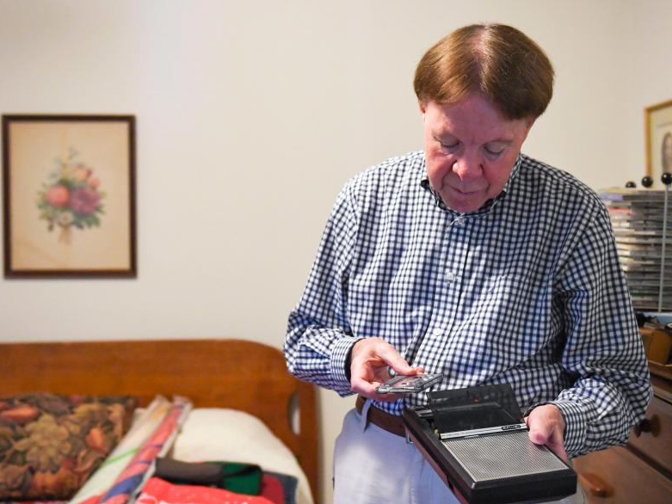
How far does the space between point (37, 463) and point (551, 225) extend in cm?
176

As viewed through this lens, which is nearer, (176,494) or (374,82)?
(176,494)

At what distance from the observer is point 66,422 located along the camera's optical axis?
223 cm

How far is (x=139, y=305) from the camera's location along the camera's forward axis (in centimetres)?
264

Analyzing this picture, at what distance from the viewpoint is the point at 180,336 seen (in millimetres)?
2646

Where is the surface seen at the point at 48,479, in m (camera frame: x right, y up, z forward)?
(-0.87, -0.69, 2.11)

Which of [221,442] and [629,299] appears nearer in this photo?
[629,299]

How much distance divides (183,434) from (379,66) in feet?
4.87

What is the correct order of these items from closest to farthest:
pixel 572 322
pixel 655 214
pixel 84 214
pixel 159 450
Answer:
pixel 572 322
pixel 655 214
pixel 159 450
pixel 84 214

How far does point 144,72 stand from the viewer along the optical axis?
261 centimetres

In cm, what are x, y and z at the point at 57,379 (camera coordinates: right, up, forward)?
(-102, -47, 256)

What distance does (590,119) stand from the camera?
2.63 metres

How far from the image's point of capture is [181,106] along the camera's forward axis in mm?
2624

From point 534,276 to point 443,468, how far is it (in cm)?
35

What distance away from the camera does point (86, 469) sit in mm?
2135

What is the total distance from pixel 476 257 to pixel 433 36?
1.70 meters

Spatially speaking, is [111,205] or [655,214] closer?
[655,214]

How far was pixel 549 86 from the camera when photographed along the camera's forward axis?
1.03 metres

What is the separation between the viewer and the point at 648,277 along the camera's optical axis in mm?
1732

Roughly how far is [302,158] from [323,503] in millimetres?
1303

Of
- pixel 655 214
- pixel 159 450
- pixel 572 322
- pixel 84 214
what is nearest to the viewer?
pixel 572 322

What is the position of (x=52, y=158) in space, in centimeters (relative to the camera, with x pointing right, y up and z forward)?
(-105, 35, 259)

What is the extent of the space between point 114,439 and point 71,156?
3.45 ft
